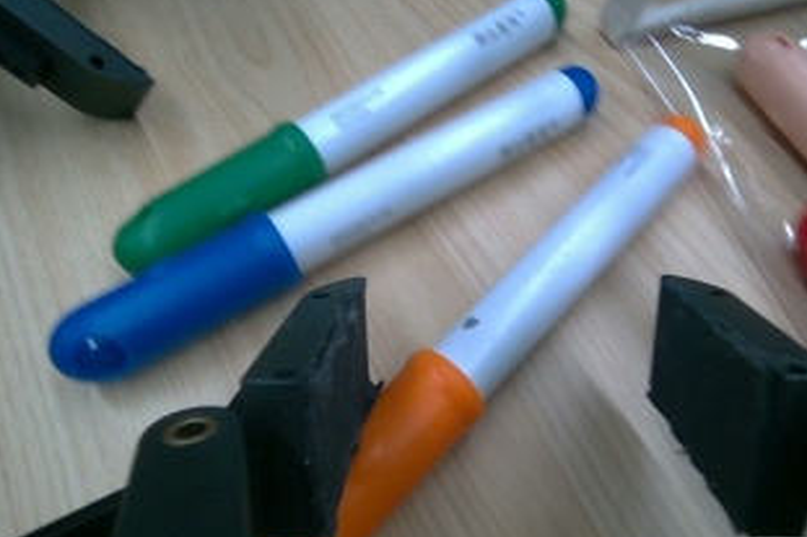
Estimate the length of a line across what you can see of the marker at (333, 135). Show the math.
Actual size ≈ 13.0 cm
Edges: (114, 255), (563, 10)
Size in pixels = √((563 − 114)² + (255 − 10)²) = 511 px
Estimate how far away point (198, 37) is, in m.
0.168
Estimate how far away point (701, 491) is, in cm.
10.8
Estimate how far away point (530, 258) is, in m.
0.117
